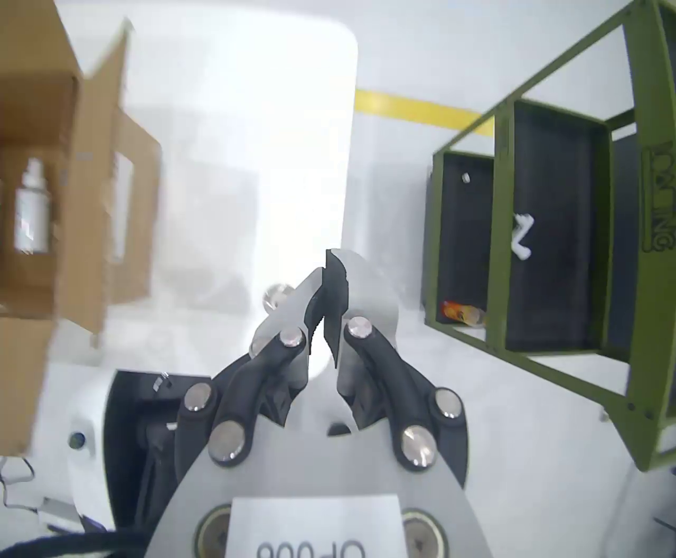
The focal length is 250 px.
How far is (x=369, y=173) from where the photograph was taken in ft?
3.350

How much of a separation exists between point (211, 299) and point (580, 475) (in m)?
2.081

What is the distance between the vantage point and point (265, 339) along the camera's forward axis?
0.088 metres

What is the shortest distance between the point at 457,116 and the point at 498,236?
2.432ft

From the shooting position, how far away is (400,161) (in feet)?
3.402

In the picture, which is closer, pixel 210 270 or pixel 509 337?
pixel 210 270

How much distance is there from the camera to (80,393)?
62.2 centimetres

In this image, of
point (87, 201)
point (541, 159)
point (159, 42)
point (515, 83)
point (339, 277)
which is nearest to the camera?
point (339, 277)

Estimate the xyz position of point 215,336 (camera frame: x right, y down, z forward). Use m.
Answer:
(-0.174, 0.101, 0.394)

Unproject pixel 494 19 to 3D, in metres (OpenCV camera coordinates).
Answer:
(0.808, -1.212, 1.081)

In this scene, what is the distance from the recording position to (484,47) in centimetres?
107.6

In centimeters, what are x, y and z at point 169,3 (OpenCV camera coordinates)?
(-24.8, -42.6, 36.2)

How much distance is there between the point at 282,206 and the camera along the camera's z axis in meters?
0.396

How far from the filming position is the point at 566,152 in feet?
2.144

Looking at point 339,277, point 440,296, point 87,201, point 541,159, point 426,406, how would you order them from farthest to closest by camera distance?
point 440,296 > point 541,159 > point 87,201 > point 339,277 > point 426,406

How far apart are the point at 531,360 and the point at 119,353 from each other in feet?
2.557

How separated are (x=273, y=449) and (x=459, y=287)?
3.374 feet

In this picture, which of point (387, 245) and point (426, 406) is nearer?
point (426, 406)

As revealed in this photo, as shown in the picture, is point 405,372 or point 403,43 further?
point 403,43

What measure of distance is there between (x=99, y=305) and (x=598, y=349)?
1.126m

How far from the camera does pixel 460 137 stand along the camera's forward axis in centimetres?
78.2

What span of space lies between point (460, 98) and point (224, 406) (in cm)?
142.1

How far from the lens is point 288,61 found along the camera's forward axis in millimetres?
386
